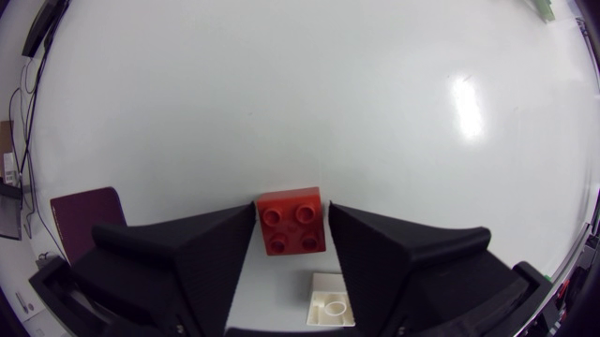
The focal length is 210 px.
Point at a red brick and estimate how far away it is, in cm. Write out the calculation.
Location: (292, 225)
Opposite edges: (260, 226), (322, 218)
Span in the image = sqrt((322 - 260)**2 + (226 - 218)**2) = 63 px
True span ~ 3.0 cm
Depth = focal length * true span / span in the image = 210 * 3.0 / 63 = 10.0 cm
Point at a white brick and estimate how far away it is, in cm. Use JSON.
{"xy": [330, 300], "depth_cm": 9.9}
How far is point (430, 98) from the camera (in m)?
0.108
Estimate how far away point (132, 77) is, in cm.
12.9
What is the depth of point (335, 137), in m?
0.116
